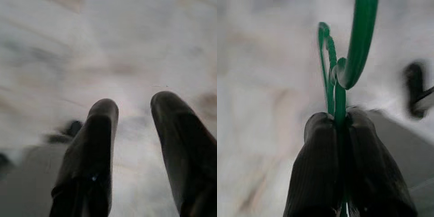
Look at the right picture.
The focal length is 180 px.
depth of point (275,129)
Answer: 67.0 centimetres.
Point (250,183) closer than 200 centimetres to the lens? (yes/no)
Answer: Yes.
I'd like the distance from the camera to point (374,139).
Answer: 6.8 centimetres.
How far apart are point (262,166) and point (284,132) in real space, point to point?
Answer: 17.6 centimetres.
